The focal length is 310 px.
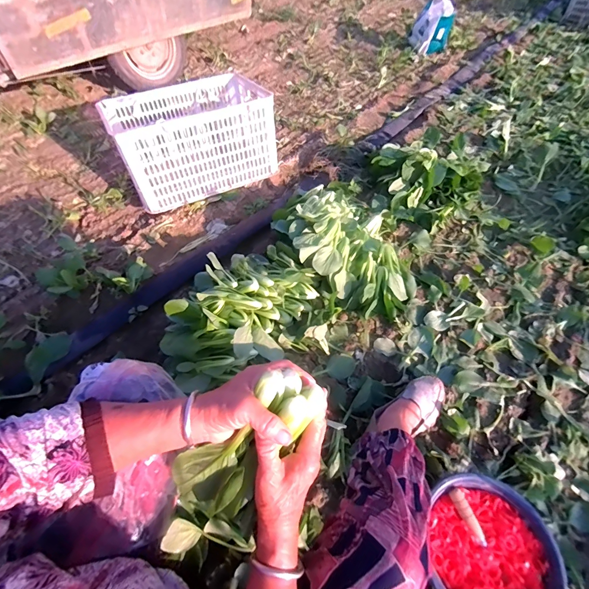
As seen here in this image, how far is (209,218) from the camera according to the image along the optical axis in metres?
1.260

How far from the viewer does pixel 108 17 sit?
165.9 cm

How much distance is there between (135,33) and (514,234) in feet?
7.326

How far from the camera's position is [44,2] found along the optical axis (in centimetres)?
147.0

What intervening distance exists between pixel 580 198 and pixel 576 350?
733 millimetres

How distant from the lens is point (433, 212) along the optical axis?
121.7cm

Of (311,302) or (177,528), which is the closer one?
(177,528)

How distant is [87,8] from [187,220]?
134.4 cm

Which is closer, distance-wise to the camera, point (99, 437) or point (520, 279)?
point (99, 437)

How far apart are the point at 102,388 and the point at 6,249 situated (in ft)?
3.852

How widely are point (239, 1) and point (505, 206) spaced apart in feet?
7.246

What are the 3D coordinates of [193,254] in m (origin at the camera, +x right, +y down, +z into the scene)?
(-0.371, -0.146, 1.152)

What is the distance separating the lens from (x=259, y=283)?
91.6 cm

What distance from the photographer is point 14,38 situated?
4.823 ft

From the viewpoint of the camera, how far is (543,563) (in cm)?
57.1

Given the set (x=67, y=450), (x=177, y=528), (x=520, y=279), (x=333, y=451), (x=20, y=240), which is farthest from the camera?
(x=20, y=240)

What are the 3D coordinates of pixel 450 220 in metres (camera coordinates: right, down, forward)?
(0.603, -0.286, 1.220)

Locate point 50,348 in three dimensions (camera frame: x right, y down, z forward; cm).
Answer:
(-68.6, 15.0, 88.2)

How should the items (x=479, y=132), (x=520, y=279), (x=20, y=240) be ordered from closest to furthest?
(x=520, y=279)
(x=20, y=240)
(x=479, y=132)

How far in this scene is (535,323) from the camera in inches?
37.72

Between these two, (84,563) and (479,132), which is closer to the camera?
(84,563)

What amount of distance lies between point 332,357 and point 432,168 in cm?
87.1

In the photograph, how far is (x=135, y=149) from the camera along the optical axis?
1.066 m
